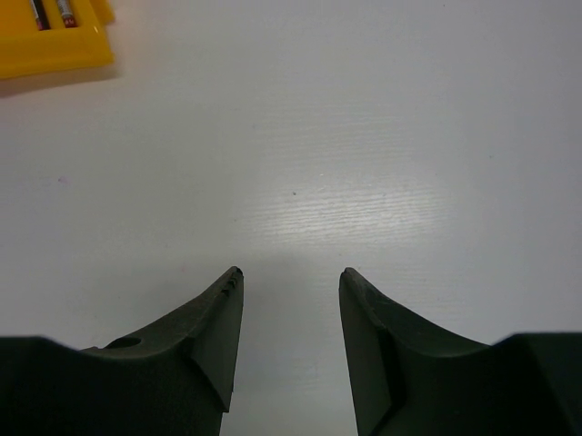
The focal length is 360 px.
Figure out the distance from the fingertips to the yellow bin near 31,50.
(A) 28 centimetres
(B) 13 centimetres
A
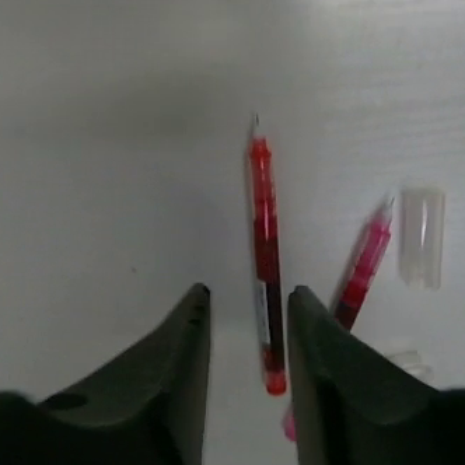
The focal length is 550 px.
Figure out the distance from the fingertips to the red pen near 269,311.
(A) 17 centimetres
(B) 8 centimetres
(C) 35 centimetres
B
